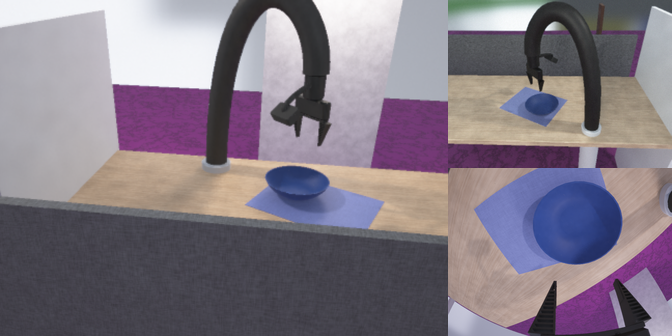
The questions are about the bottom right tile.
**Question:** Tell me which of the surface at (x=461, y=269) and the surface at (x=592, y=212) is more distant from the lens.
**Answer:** The surface at (x=461, y=269) is further.

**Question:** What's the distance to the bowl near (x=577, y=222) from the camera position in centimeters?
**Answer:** 24.4 cm.

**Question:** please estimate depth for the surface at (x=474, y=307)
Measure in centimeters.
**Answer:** I'd say 54.9 cm.

